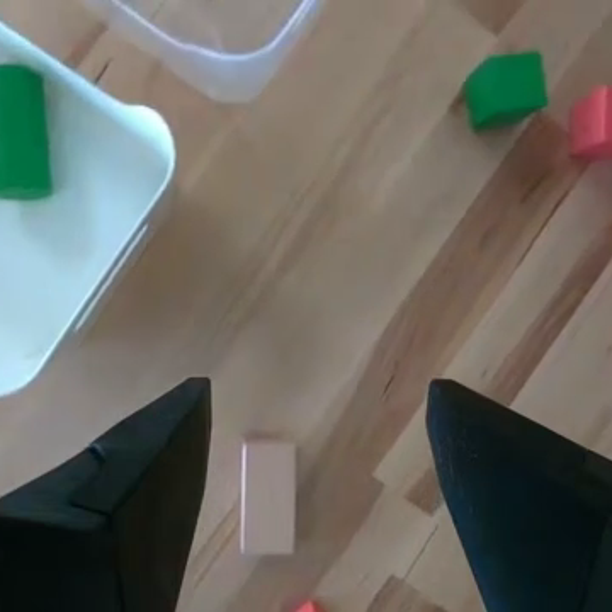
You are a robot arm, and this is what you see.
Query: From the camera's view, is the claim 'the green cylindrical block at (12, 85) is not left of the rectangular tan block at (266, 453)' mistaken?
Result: yes
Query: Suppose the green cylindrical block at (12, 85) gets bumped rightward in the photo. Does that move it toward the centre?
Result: yes
